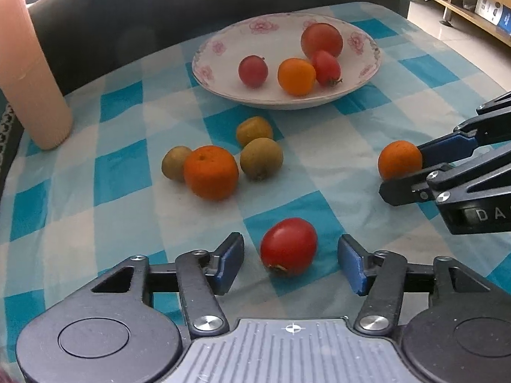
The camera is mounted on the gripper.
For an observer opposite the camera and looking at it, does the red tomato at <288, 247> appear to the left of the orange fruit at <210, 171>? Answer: yes
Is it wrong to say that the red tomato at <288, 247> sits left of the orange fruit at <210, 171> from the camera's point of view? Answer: yes
